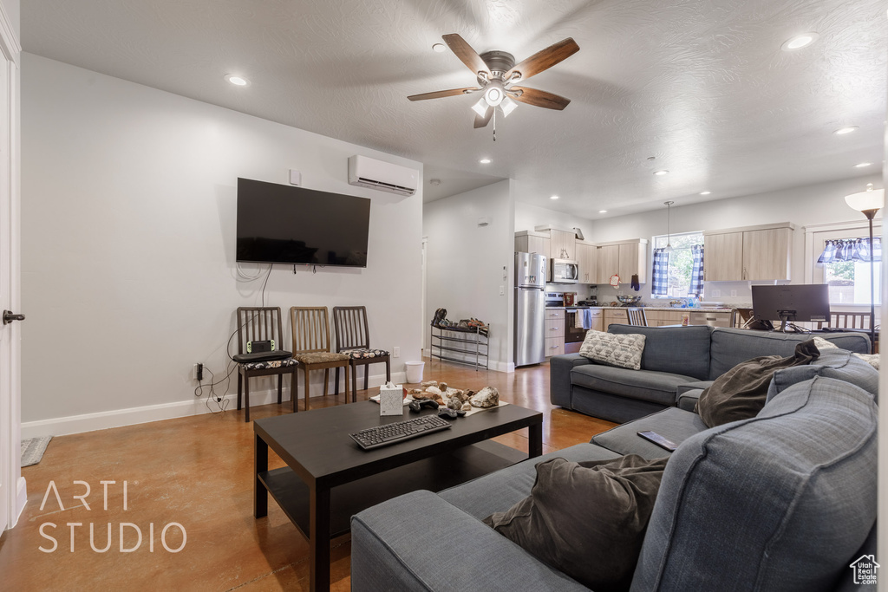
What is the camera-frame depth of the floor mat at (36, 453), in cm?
265.2
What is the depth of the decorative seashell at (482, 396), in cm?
227.7
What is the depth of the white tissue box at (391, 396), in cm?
209.4
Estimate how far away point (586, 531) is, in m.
0.786
